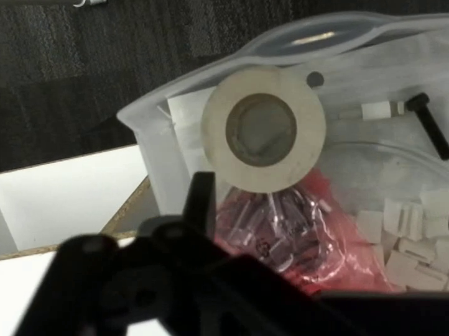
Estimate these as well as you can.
1. Estimate the camera-relative 3D coordinates of the black bolt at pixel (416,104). Units: millimetres. Axes: x forward, y left, z up.
[202, -77, 29]
2. How is the tape positioned relative to the camera? Give its x, y, z in millimetres, where the axes are x forward, y left, z up.
[202, -10, 20]
